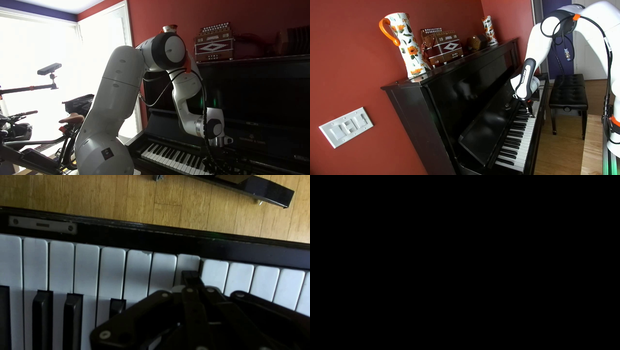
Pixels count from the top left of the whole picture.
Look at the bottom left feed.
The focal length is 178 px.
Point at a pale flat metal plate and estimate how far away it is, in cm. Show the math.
Pixel: (42, 224)
Opposite edges: (9, 220), (76, 229)
Apparent size = sqrt((76 - 9)^2 + (229 - 220)^2) = 68 px
Real size ≈ 6.8 cm
Distance = focal length * real size / apparent size = 178 * 6.8 / 68 = 17.8 cm
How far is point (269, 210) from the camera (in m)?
0.87
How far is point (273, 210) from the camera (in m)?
0.87
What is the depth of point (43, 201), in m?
0.86
